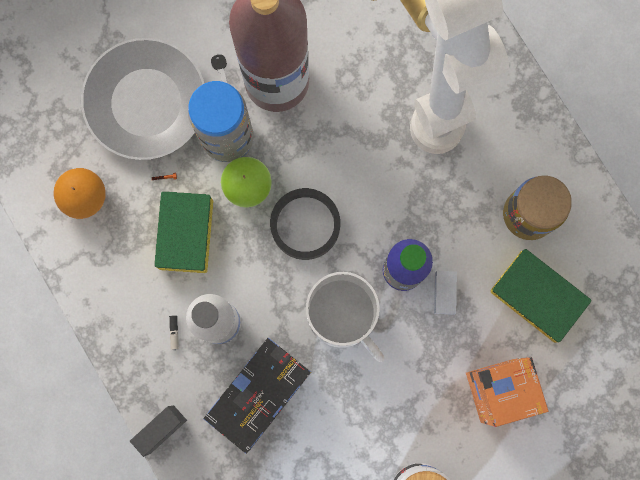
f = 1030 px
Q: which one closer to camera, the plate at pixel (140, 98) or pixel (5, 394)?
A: plate at pixel (140, 98)
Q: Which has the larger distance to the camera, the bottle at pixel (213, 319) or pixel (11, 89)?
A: pixel (11, 89)
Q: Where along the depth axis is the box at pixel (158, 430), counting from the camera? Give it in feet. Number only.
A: 4.2
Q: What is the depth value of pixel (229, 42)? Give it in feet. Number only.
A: 4.6
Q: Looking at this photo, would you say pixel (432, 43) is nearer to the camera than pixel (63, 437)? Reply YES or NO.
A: YES
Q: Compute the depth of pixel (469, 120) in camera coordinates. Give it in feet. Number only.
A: 4.2
